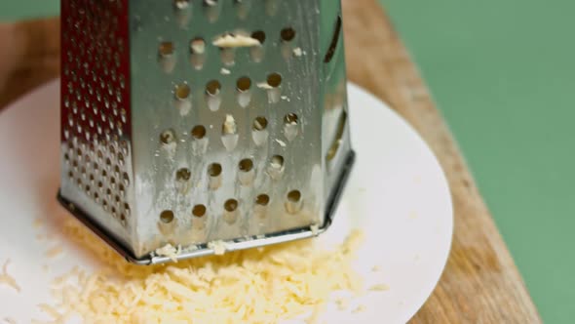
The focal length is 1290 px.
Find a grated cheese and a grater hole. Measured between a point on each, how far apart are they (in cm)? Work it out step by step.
Grated cheese: pixel (235, 41), depth: about 51.2 cm
Grater hole: pixel (333, 42), depth: about 54.8 cm
Difference in the image plane: about 4.0 cm
Depth difference = 54.8 - 51.2 = 3.6 cm
Straight-line distance = sqrt(difference in the image plane^2 + depth difference^2) = sqrt(4.0^2 + 3.6^2) = 5.4 cm
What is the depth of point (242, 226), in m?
0.563
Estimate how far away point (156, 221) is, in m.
0.548
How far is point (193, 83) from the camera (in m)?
0.518
